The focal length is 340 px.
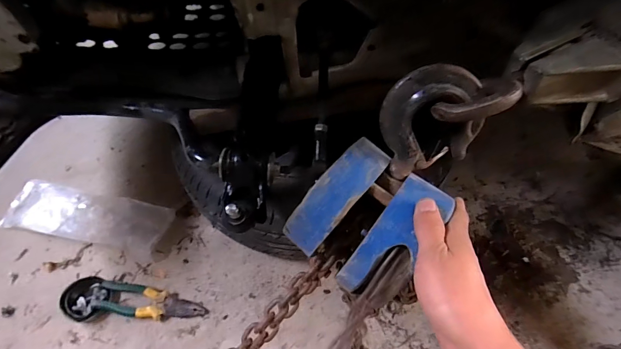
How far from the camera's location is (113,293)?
0.637 m

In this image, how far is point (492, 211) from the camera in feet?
2.372

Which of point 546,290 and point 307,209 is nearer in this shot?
point 307,209

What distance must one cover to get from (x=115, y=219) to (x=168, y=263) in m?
0.178

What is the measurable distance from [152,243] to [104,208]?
17.2 cm

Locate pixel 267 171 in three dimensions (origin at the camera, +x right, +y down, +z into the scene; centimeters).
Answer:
(-5.8, -0.3, 45.6)

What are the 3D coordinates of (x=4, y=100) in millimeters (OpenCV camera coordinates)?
(-448, -109, 499)

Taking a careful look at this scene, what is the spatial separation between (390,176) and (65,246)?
2.383 feet

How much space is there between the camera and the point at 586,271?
63.6 cm

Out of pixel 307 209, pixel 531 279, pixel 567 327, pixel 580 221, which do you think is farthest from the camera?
pixel 580 221

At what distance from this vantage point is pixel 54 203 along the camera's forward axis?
76.4 centimetres

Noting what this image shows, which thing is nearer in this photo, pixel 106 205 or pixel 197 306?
pixel 197 306

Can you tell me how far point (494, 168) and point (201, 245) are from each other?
725mm

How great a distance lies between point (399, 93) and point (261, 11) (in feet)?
0.880

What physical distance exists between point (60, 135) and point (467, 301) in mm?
1063

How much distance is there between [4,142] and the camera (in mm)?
537

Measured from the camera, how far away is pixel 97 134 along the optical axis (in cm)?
92.9

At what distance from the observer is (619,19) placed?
315 mm

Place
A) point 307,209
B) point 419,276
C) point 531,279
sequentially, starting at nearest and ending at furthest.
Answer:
point 419,276
point 307,209
point 531,279

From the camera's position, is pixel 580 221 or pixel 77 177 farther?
pixel 77 177

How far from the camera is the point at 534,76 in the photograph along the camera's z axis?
0.944 feet

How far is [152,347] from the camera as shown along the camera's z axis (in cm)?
58.8

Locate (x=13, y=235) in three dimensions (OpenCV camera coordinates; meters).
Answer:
(-0.650, 0.133, 0.745)
